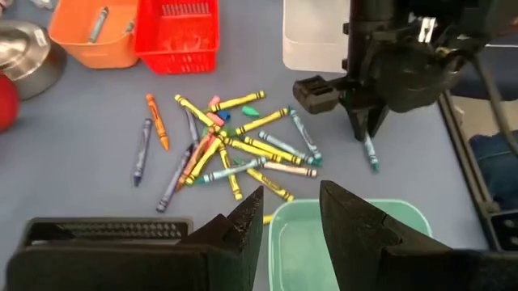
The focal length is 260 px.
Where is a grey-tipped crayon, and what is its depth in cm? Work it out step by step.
Position in the image: (148, 122)
Edges: (135, 186), (149, 119)
Size in pixels = sqrt((149 - 135)**2 + (186 - 119)**2) = 68 px
Actual size ~ 9.1 cm
Depth = focal length * actual size / size in pixels = 260 * 9.1 / 68 = 34.8 cm
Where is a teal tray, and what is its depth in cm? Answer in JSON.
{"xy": [299, 261], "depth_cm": 28.7}
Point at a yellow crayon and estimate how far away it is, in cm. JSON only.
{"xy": [279, 113], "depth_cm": 35.9}
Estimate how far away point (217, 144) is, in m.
0.330
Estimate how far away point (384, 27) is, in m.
0.242
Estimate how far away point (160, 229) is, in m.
0.266
